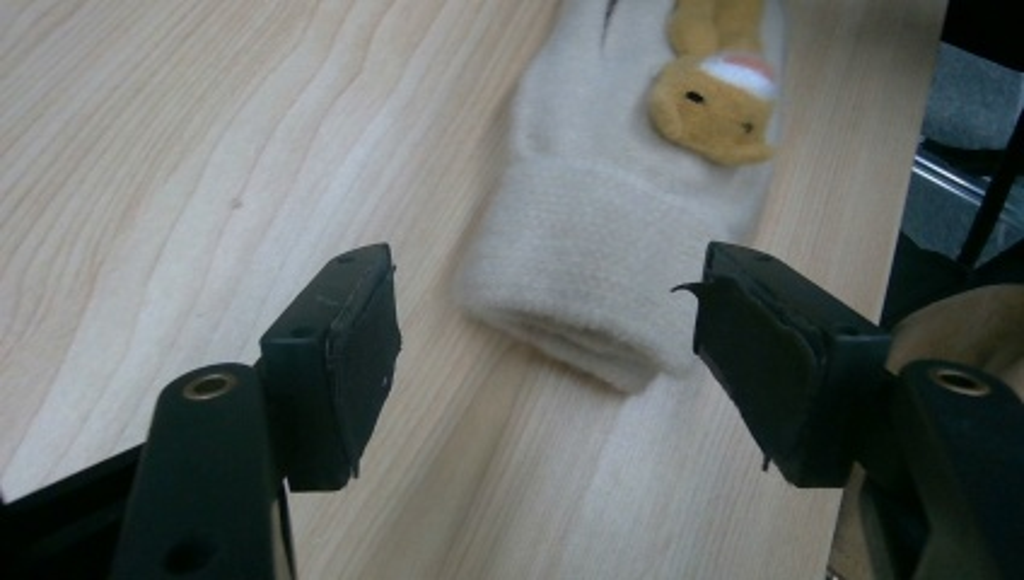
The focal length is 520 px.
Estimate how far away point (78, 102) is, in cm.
18.7
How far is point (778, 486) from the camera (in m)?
0.18
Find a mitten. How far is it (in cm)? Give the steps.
Location: (609, 211)
Opposite edges: (510, 133), (741, 238)
Apparent span = sqrt((741 - 510)**2 + (238 - 133)**2) = 254 px
True span ~ 8.4 cm
Distance = focal length * true span / apparent span = 520 * 8.4 / 254 = 17.2 cm
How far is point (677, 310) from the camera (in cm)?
15.0
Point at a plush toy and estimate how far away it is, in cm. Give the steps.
Location: (713, 93)
Opposite edges: (655, 83), (774, 83)
Apparent span = 774 - 655 = 119 px
True span ~ 3.5 cm
Distance = focal length * true span / apparent span = 520 * 3.5 / 119 = 15.3 cm
